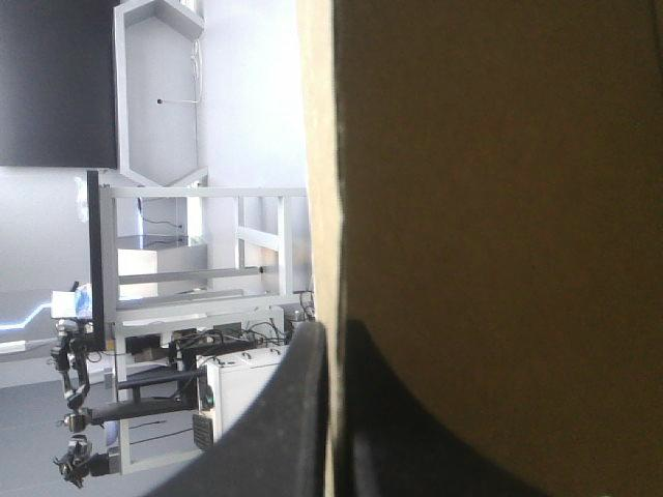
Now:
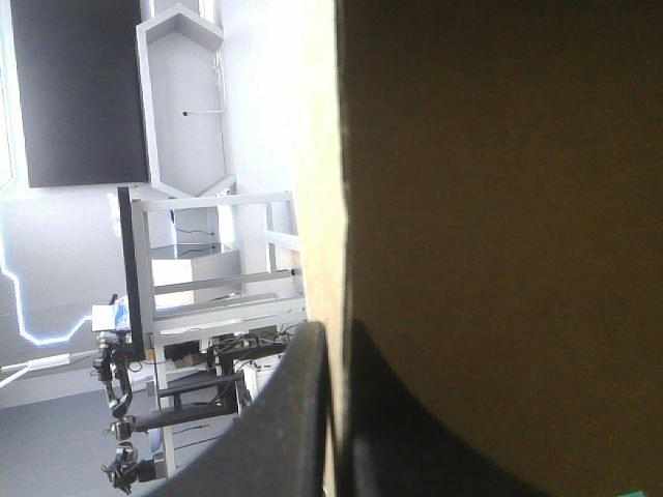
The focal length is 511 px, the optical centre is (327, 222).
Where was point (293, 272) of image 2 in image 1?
[262, 270]
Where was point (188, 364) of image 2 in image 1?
[147, 359]
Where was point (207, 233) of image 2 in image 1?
[175, 225]
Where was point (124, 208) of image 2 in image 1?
[93, 193]
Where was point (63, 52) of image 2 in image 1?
[35, 29]
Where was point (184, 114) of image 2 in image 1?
[159, 102]
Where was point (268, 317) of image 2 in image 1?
[234, 314]
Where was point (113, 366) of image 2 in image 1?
[71, 355]
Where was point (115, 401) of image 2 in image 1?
[71, 391]
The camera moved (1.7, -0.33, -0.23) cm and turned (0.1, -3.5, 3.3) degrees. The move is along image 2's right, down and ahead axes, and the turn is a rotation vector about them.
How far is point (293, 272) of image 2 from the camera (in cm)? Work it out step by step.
Match in image 1: (262, 270)
Lens distortion: small
Corrected for the turn = (262, 270) rotated by (-0.1, 3.5, -3.3) degrees = (296, 273)
Shift in x = 296 − 293 = 3 px, too small to triangulate
Depth by eye ≈ 334.1 cm
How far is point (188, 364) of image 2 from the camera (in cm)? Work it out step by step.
Match in image 1: (147, 359)
Lens distortion: small
Corrected for the turn = (147, 359) rotated by (-0.1, 3.5, -3.3) degrees = (189, 366)
Shift in y = 366 − 364 = 2 px, too small to triangulate
Depth by eye ≈ 272.8 cm
